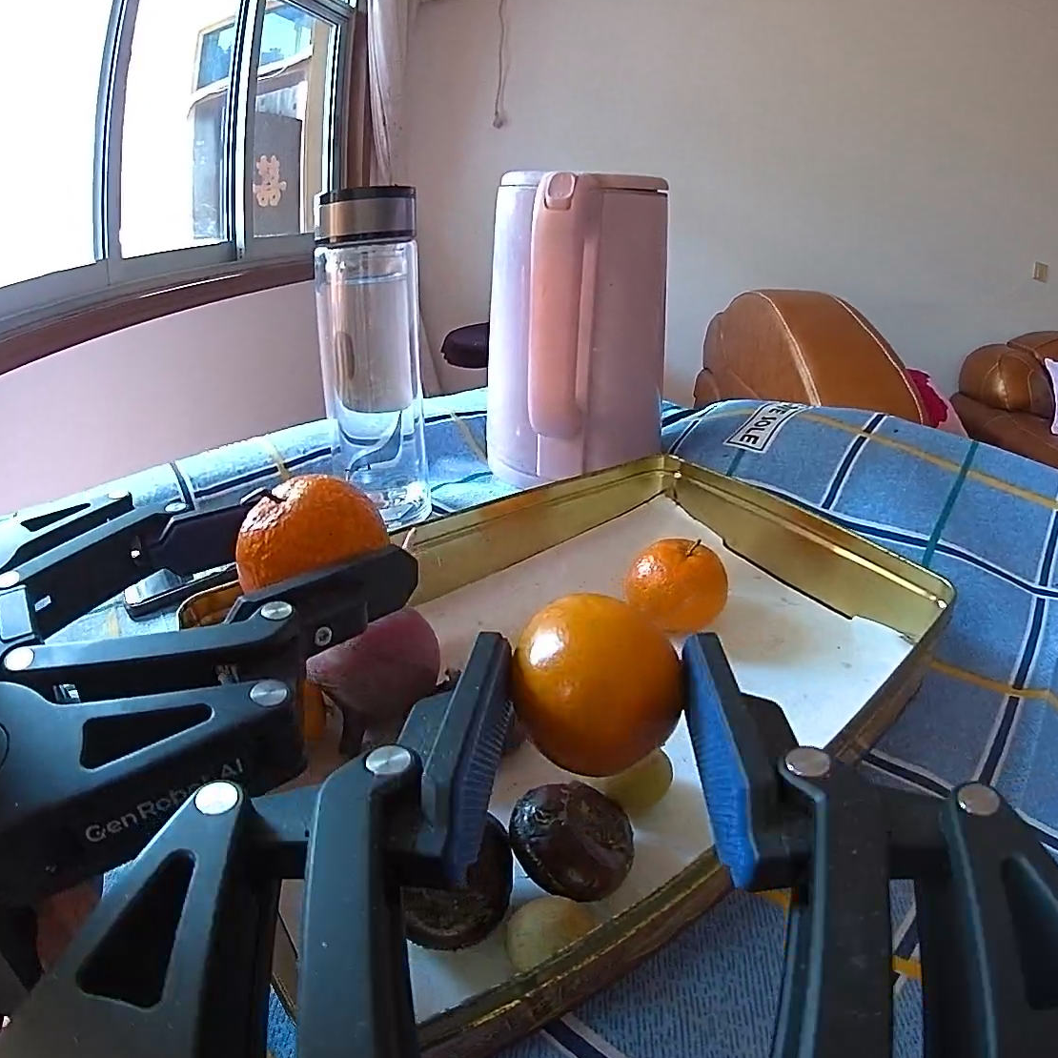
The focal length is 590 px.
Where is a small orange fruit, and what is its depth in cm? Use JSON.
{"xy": [593, 674], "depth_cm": 10.3}
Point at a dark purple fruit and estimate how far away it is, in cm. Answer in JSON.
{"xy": [572, 837], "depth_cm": 13.9}
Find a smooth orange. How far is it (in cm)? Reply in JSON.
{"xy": [312, 523], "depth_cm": 14.0}
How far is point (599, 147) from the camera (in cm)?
209.7
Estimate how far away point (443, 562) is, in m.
0.27
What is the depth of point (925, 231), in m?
2.05
